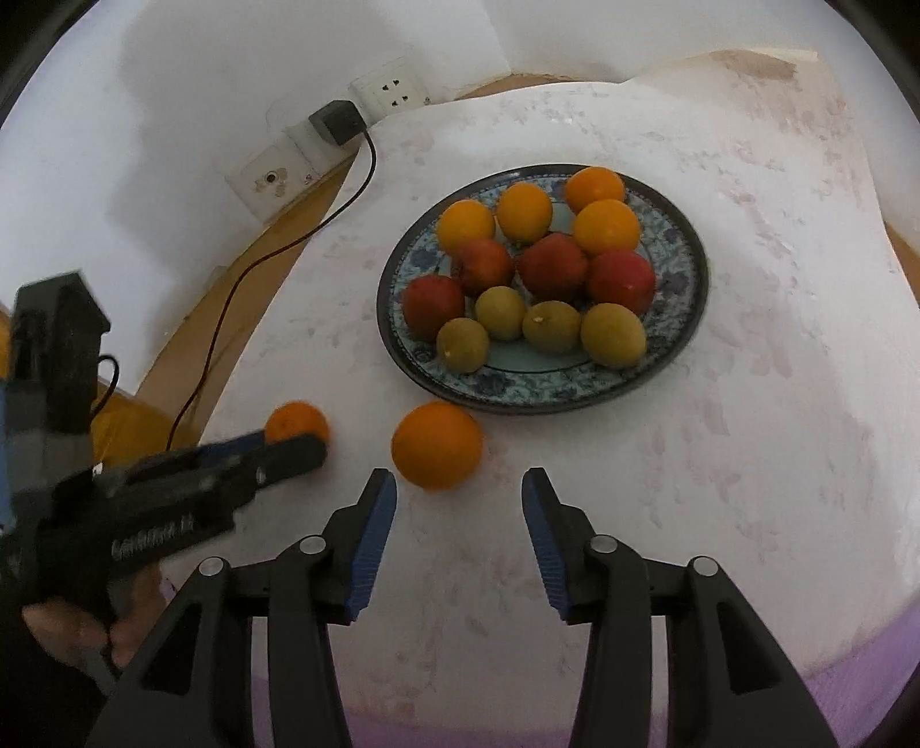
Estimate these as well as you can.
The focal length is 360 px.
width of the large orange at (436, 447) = 34 millimeters
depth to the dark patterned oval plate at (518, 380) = 153 millimeters
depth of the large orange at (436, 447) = 131 millimeters
